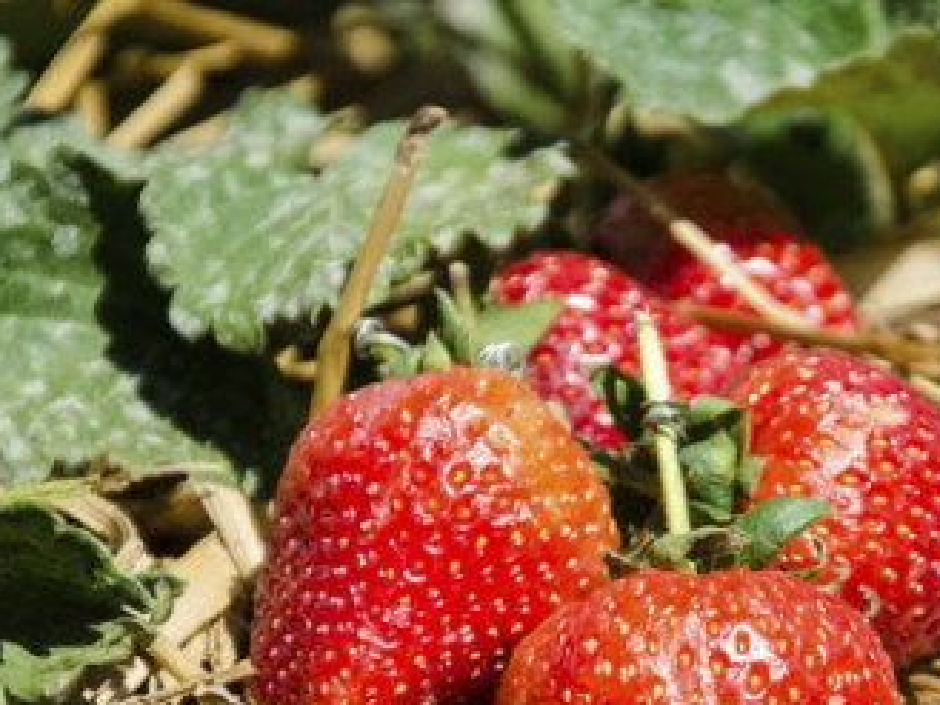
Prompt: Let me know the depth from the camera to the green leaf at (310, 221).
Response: It's 36.2 centimeters away.

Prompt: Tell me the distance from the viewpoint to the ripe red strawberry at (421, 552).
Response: The ripe red strawberry at (421, 552) sits about 31.4 centimeters away.

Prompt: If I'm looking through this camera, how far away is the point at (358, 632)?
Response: 31.4 centimeters from the camera.

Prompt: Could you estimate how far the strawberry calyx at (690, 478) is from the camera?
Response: It's 32.6 centimeters away.

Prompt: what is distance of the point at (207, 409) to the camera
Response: Depth: 36.1 centimeters.

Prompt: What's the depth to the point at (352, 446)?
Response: 31.7 centimeters.

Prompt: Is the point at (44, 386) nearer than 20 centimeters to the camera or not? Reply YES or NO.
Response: NO

